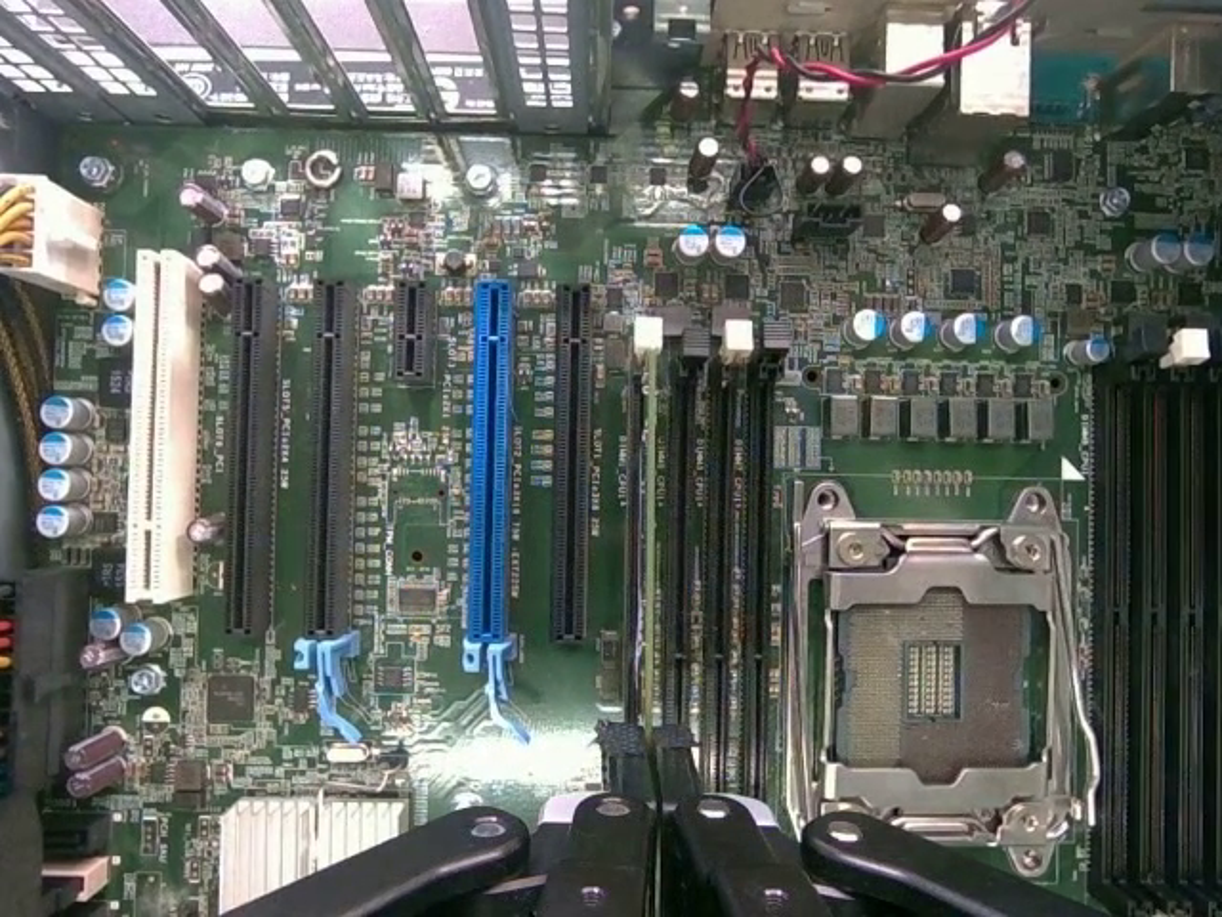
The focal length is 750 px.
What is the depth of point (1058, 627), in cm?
19.8
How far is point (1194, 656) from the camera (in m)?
0.200
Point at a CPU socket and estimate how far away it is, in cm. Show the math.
Position in the image: (934, 667)
Endpoints: (785, 675), (1080, 683)
Span in pixels = √((1080 − 785)² + (683 − 675)²) = 295 px
Physical span ≈ 7.9 cm
Depth = focal length × physical span / span in pixels = 750 × 7.9 / 295 = 20.1 cm
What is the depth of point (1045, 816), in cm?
19.5
